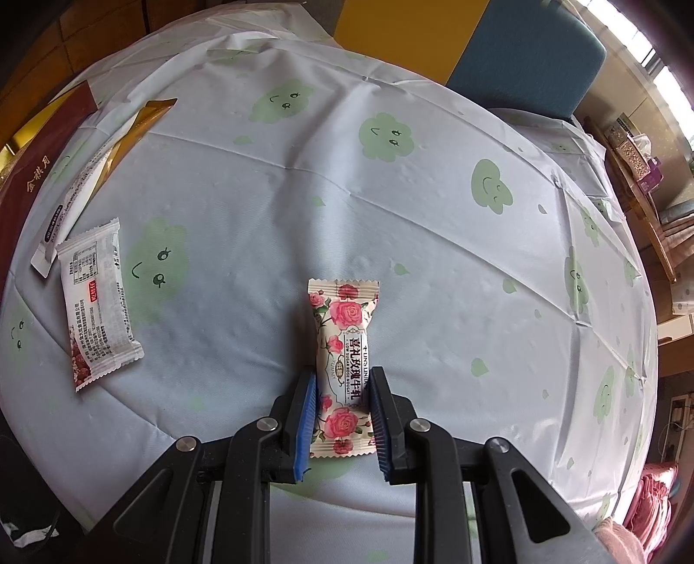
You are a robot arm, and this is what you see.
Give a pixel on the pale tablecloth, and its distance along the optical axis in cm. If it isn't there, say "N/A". 269,182, 14.6 cm
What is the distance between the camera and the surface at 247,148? ~15.1 cm.
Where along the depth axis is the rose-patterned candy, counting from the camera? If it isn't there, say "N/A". ~11.0 cm.
